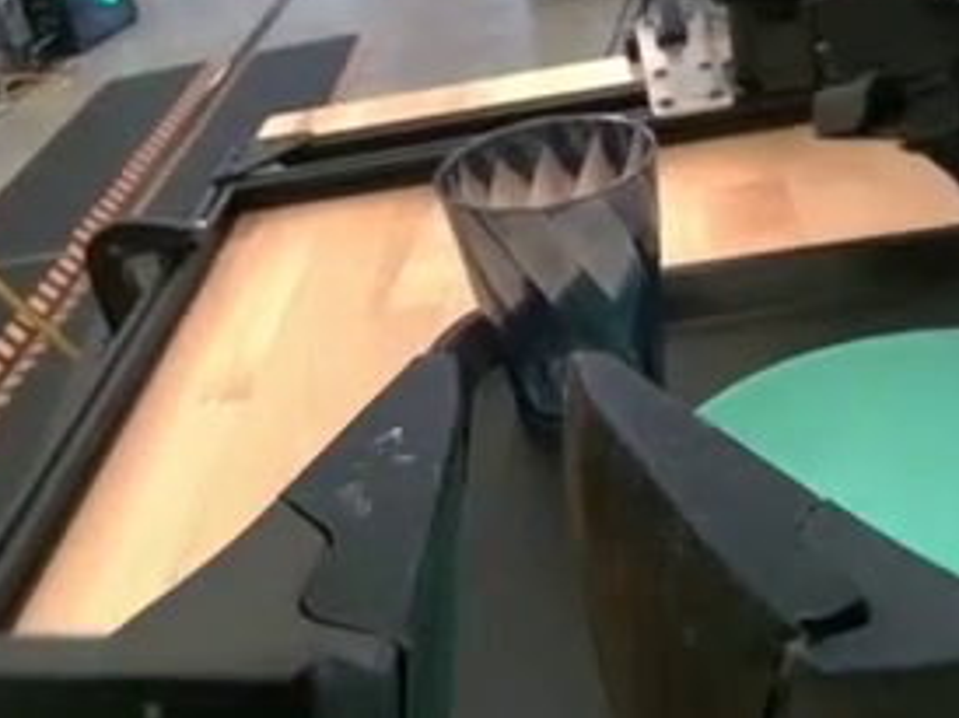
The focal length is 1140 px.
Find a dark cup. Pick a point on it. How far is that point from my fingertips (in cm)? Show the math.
Where the fingertips would meet: pixel (516, 426), depth ≈ 11.0 cm
Dark cup: pixel (547, 166), depth ≈ 49.9 cm
Ahead = object depth - fingertip depth = 49.9 - 11.0 = 38.9 cm
Right of the fingertips ≈ 5.0 cm
Down from the fingertips ≈ -4.6 cm
Distance = √(ahead² + right² + down²) = √(38.9² + 5.0² + (-4.6)²) = 39.5 cm
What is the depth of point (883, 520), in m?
0.397
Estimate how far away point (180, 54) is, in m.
4.486
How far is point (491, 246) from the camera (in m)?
0.455
